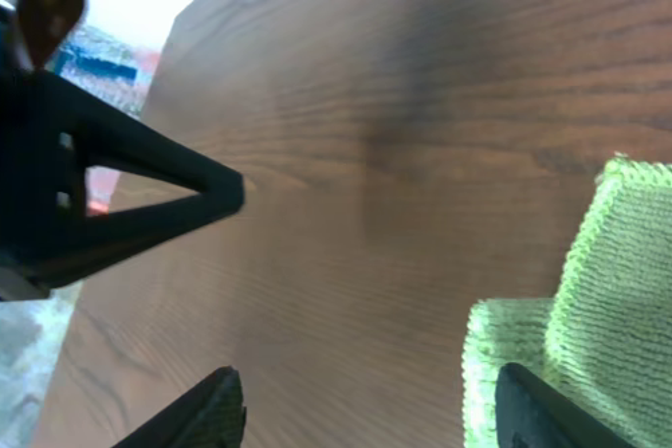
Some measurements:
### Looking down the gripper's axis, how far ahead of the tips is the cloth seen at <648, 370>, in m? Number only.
0.017

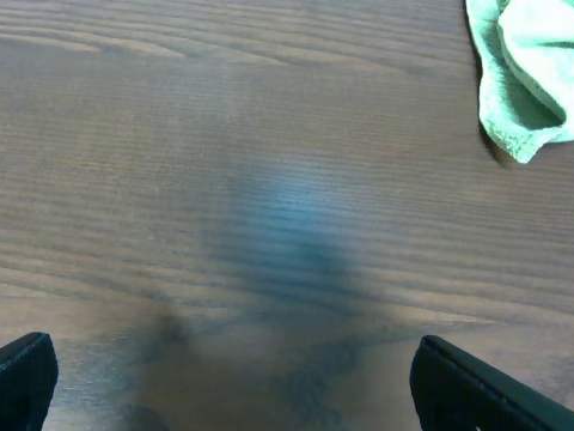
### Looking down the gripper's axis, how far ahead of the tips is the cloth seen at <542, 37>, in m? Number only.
0.260

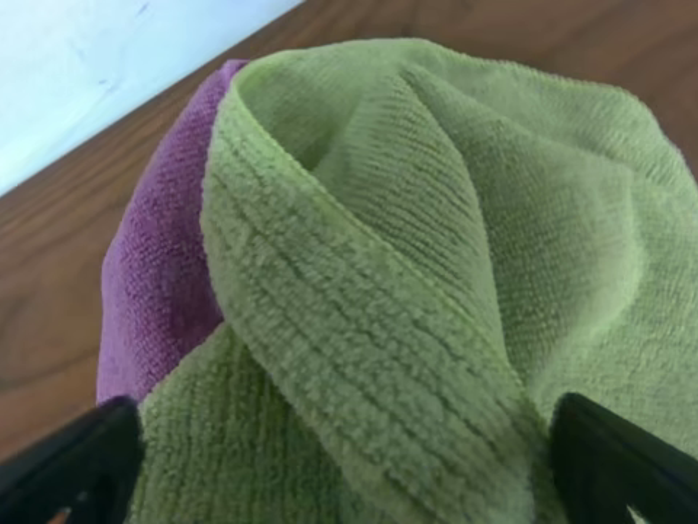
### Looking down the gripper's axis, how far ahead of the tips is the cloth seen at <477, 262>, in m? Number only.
0.018

